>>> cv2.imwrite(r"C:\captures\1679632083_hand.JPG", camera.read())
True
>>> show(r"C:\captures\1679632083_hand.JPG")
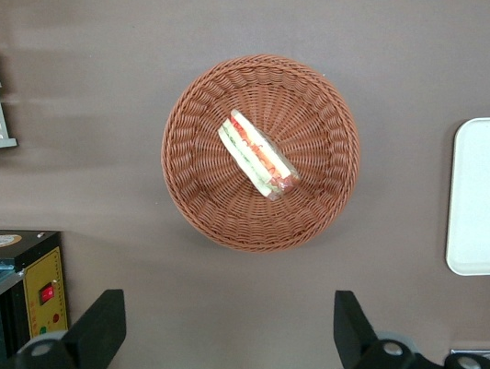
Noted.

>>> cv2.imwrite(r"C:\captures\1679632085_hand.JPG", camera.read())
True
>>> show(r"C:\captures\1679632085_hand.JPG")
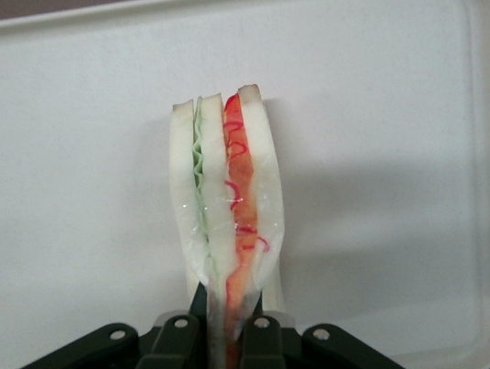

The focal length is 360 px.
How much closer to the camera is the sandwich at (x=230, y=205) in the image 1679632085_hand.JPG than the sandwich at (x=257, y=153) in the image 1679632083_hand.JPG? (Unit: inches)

13.7 inches

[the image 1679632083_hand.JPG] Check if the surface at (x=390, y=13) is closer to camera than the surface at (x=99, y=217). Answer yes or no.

yes

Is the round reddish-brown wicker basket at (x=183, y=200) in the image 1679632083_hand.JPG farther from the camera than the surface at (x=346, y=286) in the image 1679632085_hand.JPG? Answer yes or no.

yes

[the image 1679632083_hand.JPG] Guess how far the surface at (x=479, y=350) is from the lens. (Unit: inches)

approx. 24.8 inches

